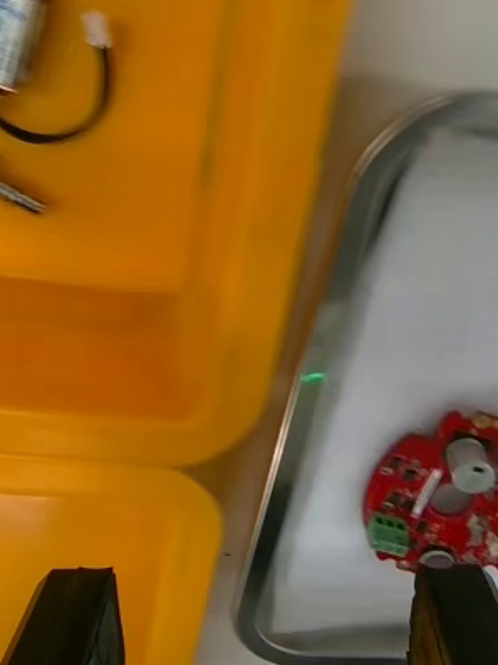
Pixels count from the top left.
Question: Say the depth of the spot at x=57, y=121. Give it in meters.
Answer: 0.202 m

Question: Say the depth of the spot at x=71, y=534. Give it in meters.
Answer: 0.293 m

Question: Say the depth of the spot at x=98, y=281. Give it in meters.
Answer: 0.231 m

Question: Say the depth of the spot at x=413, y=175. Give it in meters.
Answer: 0.217 m

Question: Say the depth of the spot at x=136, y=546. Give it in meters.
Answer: 0.299 m

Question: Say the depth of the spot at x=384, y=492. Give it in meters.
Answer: 0.286 m

